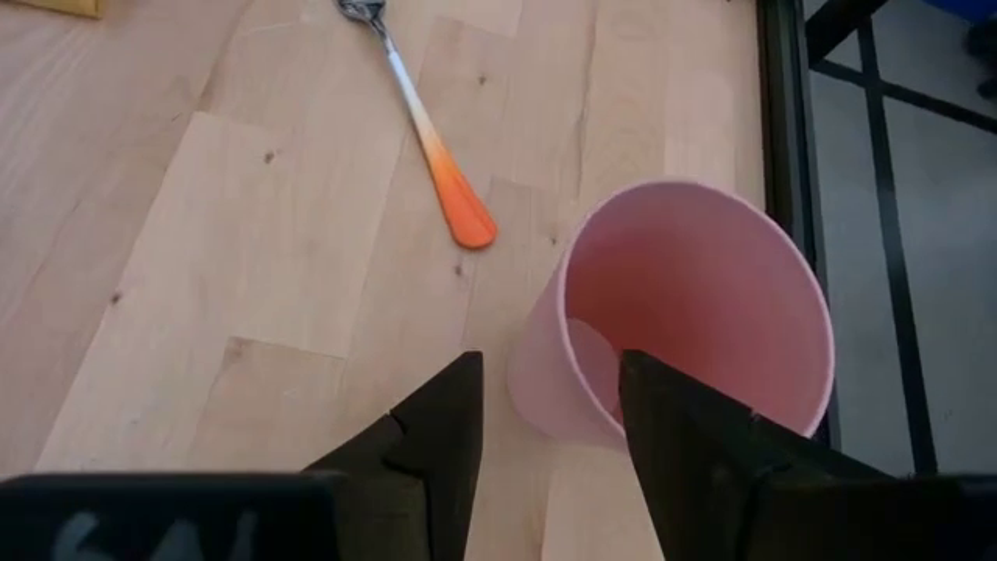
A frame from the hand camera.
Prompt: If a divider is placed between the orange-handled fork near (421, 127) and the pink cup near (684, 318), on which side of it in the image does the orange-handled fork near (421, 127) end up, left or right?
[1] left [2] right
Response: 1

Prompt: If a spotlight sweeping sideways lit the pink cup near (684, 318) first and then the orange-handled fork near (421, 127), which way was it moving, left or right?
[1] right [2] left
Response: 2

